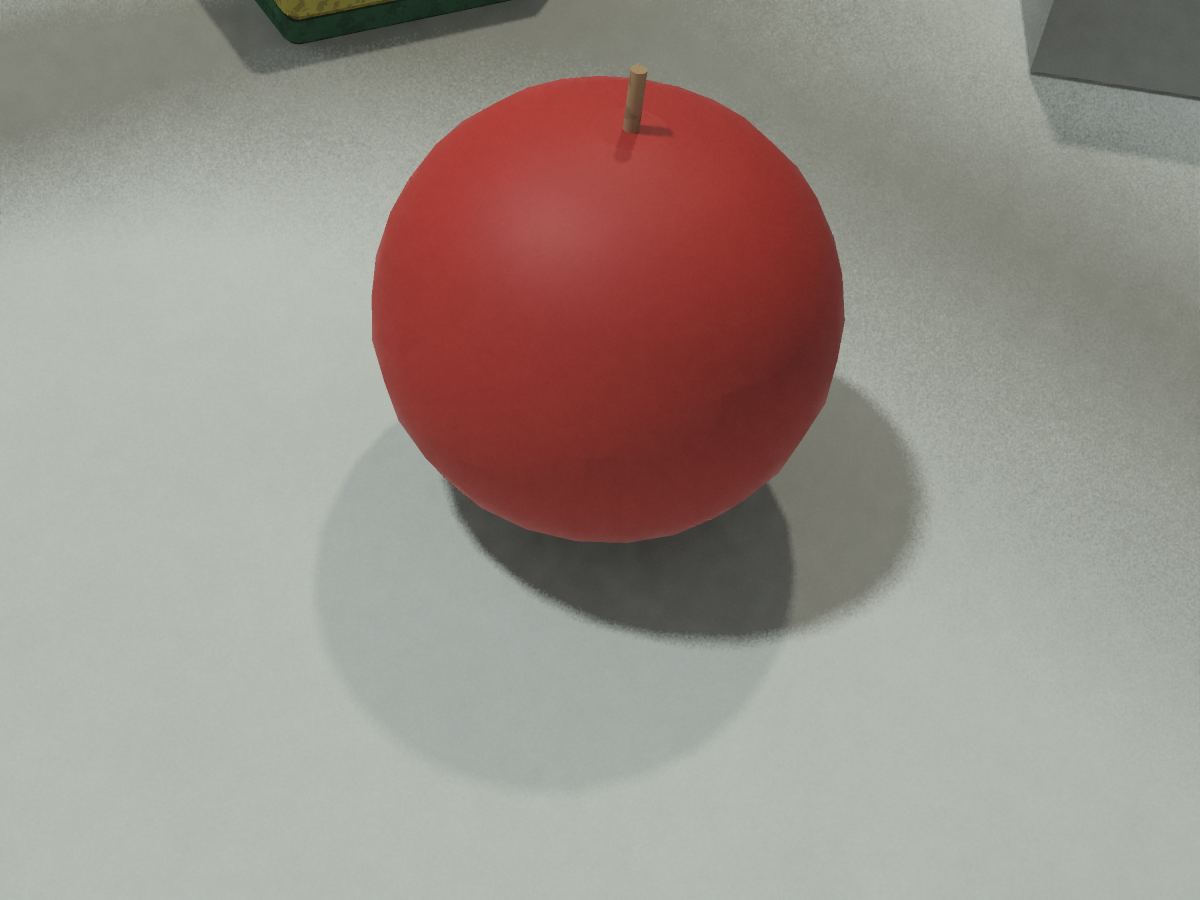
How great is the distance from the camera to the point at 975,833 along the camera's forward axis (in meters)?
0.236

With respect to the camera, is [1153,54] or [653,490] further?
[1153,54]

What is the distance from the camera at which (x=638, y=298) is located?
22.0 cm

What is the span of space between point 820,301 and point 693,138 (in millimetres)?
31

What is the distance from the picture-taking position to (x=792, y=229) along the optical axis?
0.234m

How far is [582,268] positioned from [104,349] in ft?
0.378

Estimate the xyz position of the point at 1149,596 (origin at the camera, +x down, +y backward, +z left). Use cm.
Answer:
(2.6, -27.3, -9.7)

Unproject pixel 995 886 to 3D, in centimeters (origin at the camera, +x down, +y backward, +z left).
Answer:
(6.5, -23.0, -5.9)

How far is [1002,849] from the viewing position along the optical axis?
23.5 cm

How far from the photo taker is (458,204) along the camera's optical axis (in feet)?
0.755

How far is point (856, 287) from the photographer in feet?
1.071

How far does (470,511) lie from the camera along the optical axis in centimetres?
27.2

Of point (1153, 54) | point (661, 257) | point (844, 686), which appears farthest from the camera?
point (1153, 54)

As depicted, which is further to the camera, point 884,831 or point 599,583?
point 599,583

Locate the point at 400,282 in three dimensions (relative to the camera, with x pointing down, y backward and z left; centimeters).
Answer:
(-2.5, -23.5, 3.0)

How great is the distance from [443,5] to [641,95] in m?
0.172

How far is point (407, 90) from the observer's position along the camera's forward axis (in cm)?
36.1

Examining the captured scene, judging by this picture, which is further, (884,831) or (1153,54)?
(1153,54)

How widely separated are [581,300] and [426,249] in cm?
2.7

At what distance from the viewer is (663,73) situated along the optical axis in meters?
0.377

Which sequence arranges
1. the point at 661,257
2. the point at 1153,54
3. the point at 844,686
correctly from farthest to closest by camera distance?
1. the point at 1153,54
2. the point at 844,686
3. the point at 661,257

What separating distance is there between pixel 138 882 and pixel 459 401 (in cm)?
8.2
